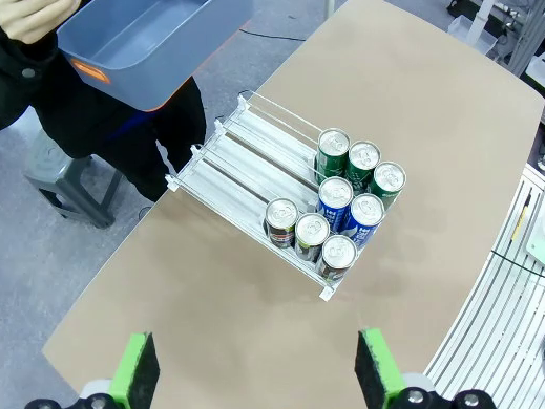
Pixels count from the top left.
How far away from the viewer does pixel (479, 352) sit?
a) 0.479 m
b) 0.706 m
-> b
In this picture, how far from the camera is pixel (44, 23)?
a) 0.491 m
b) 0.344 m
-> b
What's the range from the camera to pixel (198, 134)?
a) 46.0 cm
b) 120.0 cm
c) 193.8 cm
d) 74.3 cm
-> b
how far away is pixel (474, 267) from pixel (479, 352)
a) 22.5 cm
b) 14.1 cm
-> a
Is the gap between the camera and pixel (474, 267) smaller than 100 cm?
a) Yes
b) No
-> a
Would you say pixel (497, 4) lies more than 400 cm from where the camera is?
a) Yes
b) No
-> b
